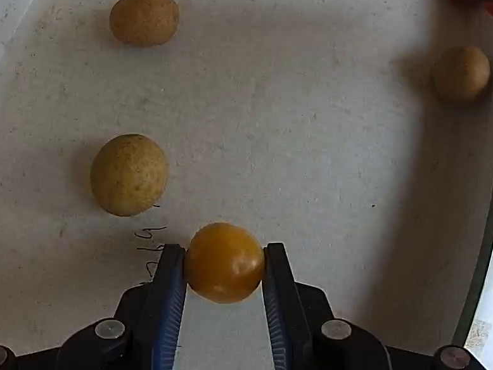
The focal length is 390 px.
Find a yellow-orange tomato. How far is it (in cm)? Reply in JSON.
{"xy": [225, 255], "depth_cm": 10.8}
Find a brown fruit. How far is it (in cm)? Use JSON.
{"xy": [144, 18], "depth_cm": 13.1}
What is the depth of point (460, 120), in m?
0.15
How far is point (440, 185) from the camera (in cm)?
15.0
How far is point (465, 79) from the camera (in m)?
0.14
